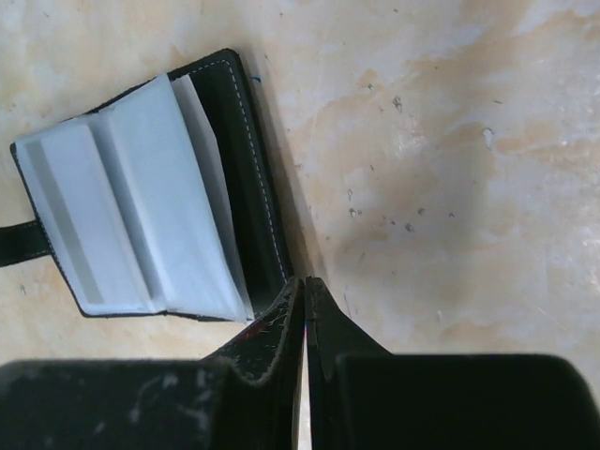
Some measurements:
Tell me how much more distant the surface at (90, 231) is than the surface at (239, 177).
approximately 1.8 inches
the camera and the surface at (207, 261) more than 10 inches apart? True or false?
false
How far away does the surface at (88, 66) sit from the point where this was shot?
approximately 7.2 inches
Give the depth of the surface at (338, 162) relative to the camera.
approximately 5.7 inches
